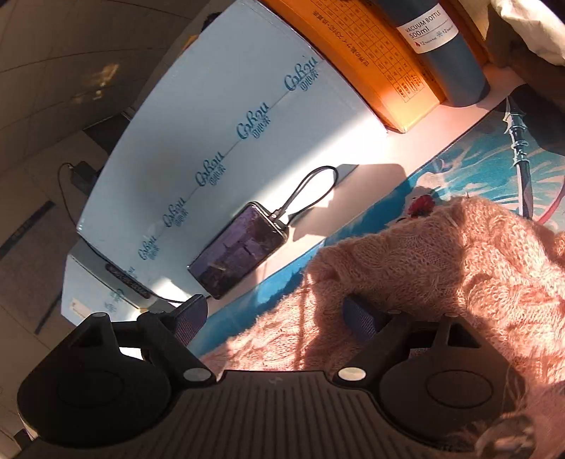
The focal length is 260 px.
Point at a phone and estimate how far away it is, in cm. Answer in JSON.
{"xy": [240, 247], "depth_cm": 37.9}
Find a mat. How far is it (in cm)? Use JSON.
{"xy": [470, 166], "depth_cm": 17.3}
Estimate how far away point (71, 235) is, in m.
2.036
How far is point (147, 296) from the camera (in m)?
0.510
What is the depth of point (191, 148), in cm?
32.7
